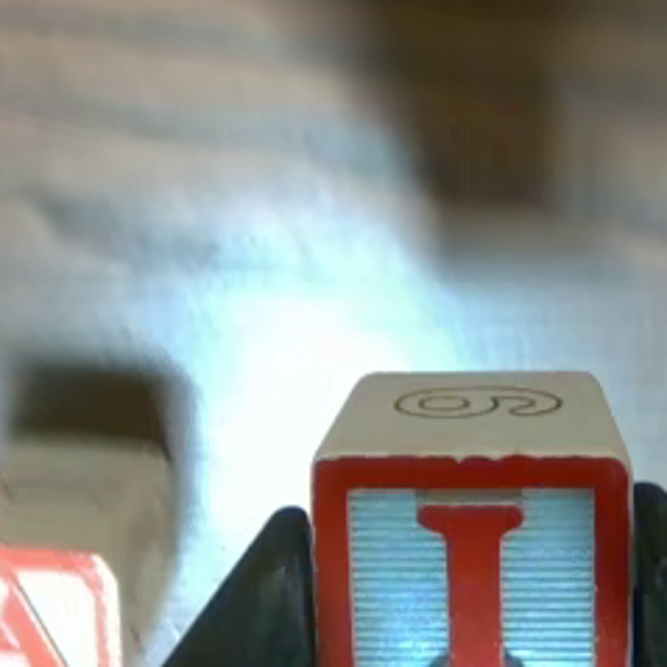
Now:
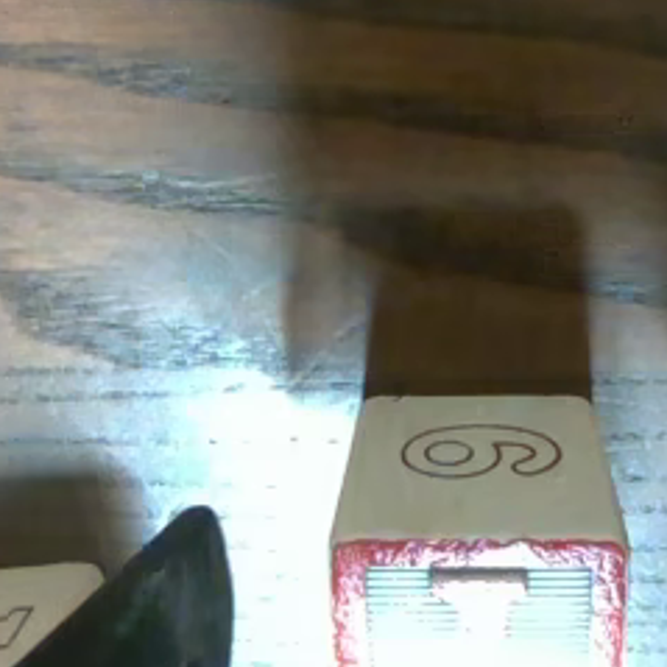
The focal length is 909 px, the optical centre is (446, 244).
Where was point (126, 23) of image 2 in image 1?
out of view
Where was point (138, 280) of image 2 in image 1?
[153, 202]
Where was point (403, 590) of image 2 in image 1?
moved
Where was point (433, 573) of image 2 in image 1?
moved
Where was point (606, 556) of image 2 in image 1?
moved
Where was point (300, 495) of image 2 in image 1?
[283, 372]
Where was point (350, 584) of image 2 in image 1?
moved
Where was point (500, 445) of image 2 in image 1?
moved
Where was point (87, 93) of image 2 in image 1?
[113, 52]
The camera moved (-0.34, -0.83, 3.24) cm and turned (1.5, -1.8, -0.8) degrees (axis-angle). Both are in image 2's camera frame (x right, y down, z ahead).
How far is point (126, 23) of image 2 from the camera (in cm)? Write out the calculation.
In image 1: out of view, so can't triangulate
Depth ≈ 10.4 cm
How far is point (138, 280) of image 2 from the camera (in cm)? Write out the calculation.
In image 1: (153, 202)
Lens distortion: small
Without the rotation = (153, 202) rotated by (-1.5, 1.8, 0.8) degrees = (185, 222)
Parallax in y = 222 - 280 = -58 px
Pixels from centre = 222 - 244 = -22 px
Depth = (focal length * move down - pixels from centre * move ahead) / parallax = (909 * (-0.83) - (-22) * 3.24) / (-58) = (-754.47 - (-71.28)) / (-58) = -683.19 / (-58) = 11.8 cm
